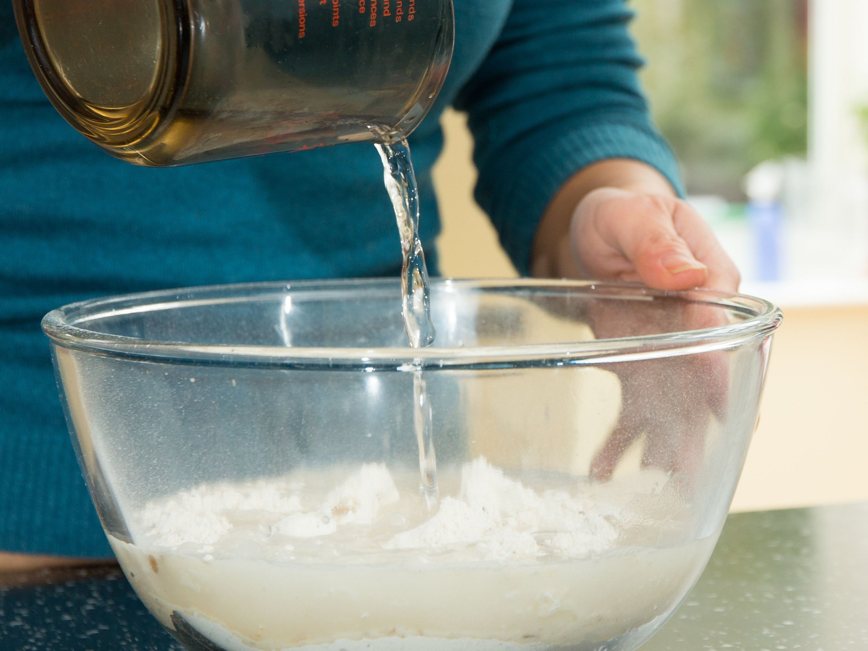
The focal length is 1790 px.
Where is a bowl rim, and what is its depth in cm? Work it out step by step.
Pixel: (405, 355)
Opposite edges: (42, 325), (779, 319)
Size in the image = sqrt((779 - 42)^2 + (325 - 319)^2) = 737 px
Actual size: about 23.4 cm
Depth = focal length * actual size / size in the image = 1790 * 23.4 / 737 = 56.8 cm
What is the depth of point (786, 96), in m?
2.106
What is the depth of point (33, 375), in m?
0.818
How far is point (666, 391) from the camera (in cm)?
58.2
